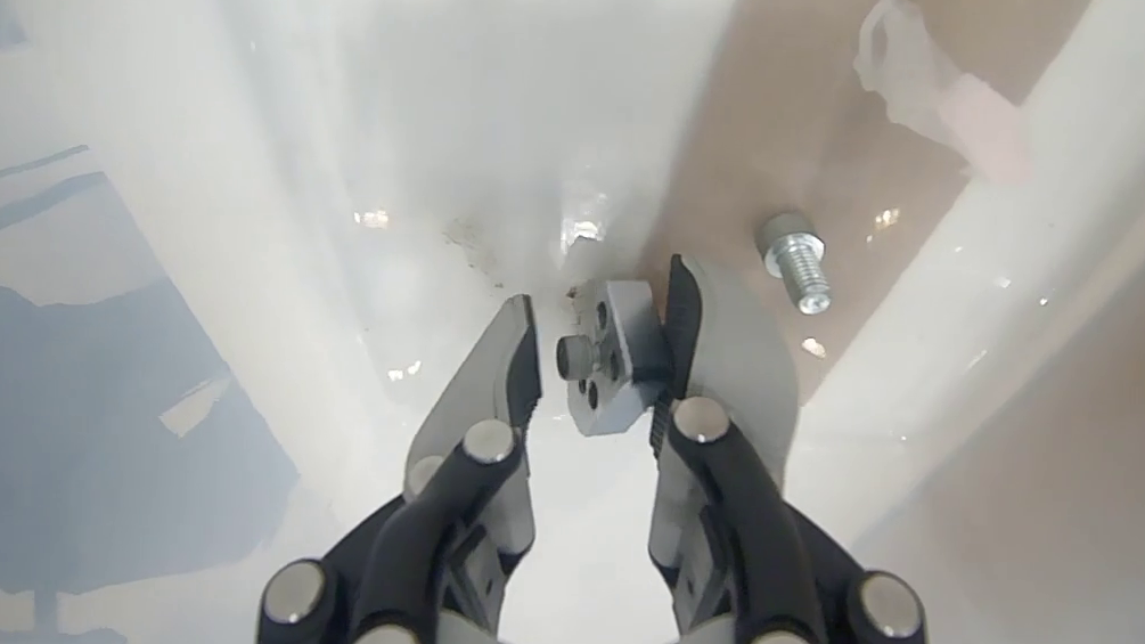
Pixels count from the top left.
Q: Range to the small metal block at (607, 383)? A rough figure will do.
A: 12 cm
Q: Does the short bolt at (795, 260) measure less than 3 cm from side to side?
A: yes
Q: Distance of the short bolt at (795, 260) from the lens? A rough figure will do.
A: 11 cm
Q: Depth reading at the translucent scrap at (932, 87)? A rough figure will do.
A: 10 cm
